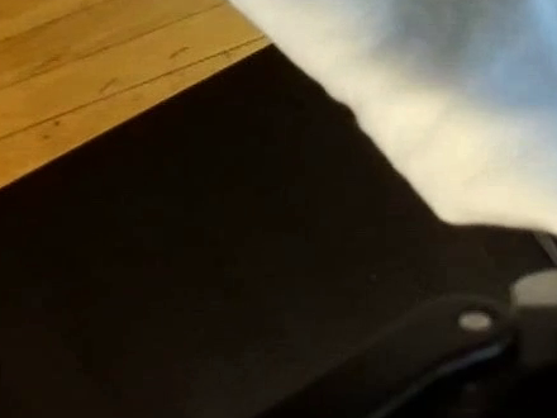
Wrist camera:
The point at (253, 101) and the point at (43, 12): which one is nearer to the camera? point at (253, 101)
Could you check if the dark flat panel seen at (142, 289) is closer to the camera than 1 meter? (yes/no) Yes
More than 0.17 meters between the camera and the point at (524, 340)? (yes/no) No
